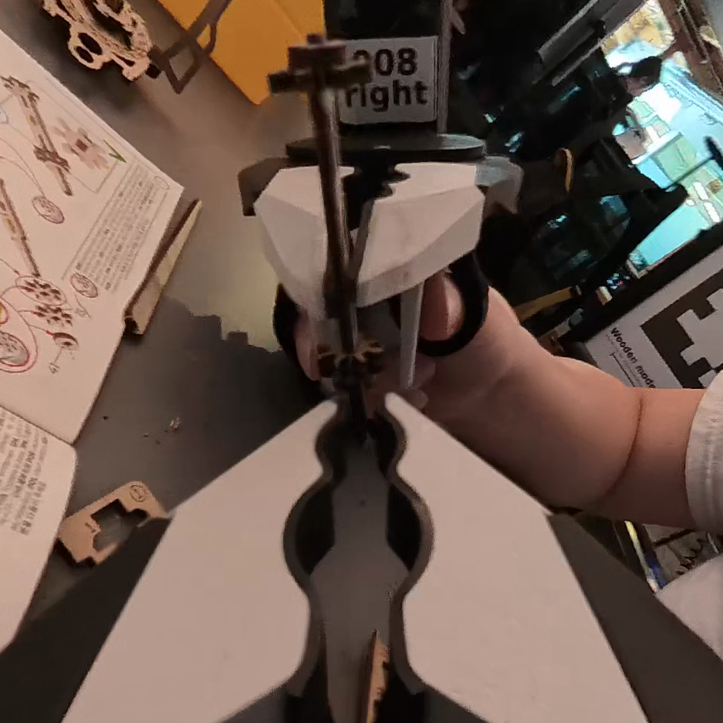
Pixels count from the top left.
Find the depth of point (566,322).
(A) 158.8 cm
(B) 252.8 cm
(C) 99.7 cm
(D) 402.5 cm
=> (A) 158.8 cm
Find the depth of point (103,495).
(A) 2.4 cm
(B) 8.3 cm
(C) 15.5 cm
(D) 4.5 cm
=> (C) 15.5 cm
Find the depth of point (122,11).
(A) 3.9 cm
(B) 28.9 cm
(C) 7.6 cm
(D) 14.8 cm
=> (B) 28.9 cm
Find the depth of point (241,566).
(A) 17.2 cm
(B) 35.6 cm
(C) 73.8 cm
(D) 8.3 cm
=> (D) 8.3 cm
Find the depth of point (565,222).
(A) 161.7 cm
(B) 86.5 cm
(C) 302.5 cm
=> (A) 161.7 cm
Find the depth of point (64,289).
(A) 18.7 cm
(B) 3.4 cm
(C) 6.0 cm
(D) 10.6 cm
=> (A) 18.7 cm
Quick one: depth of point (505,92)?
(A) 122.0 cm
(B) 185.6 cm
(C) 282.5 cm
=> (B) 185.6 cm
